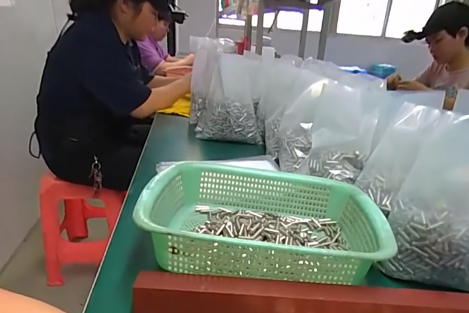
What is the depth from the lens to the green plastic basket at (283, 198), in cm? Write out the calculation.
Edges: (132, 214), (392, 231)
Real span across the view ≈ 35.6 cm
Apparent span = √((392 − 132)² + (231 − 214)²) = 261 px
Focal length ≈ 330 px
Distance from the camera = focal length × real span ÷ apparent span = 330 × 35.6 ÷ 261 = 45.0 cm
